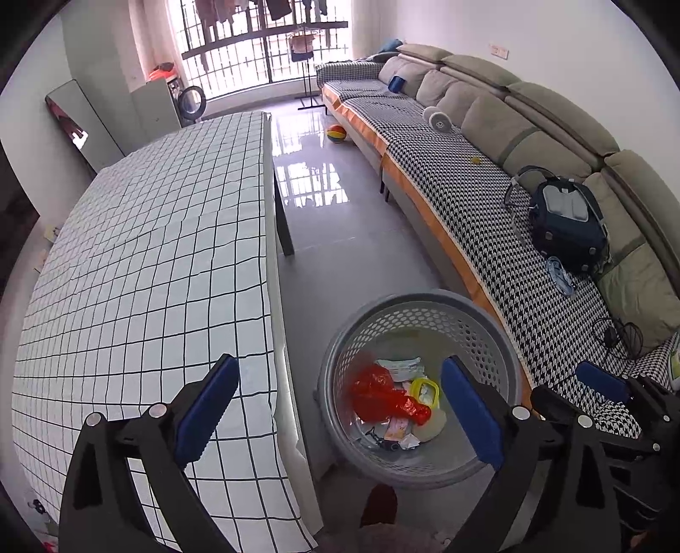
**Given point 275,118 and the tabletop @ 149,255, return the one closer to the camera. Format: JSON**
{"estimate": "tabletop @ 149,255"}

